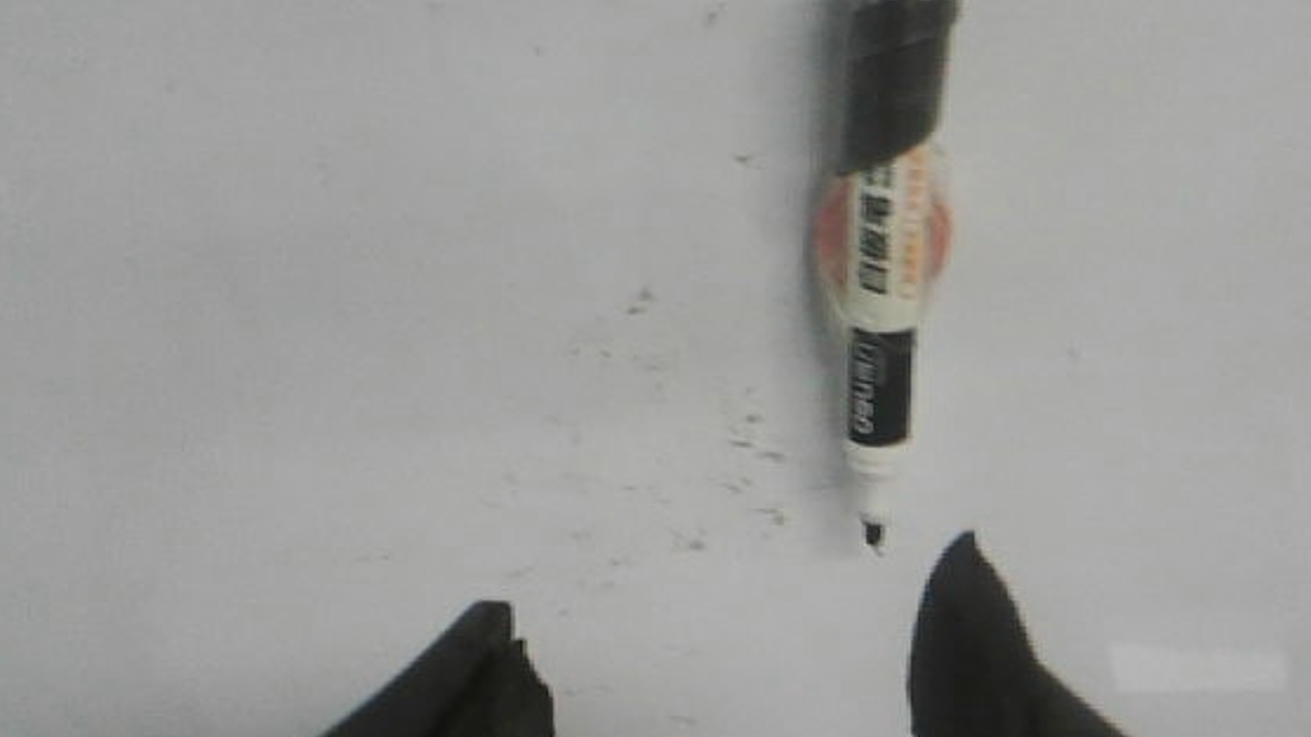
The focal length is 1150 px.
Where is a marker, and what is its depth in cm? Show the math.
Pixel: (881, 222)
Edge pixels: (817, 217), (950, 233)
Size in the image = sqrt((950 - 817)^2 + (233 - 217)^2) = 134 px
True size ≈ 2.9 cm
Depth = focal length * true size / size in the image = 1150 * 2.9 / 134 = 24.9 cm
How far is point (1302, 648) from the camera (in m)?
0.302
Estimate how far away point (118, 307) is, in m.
0.279
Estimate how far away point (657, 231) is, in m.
0.263
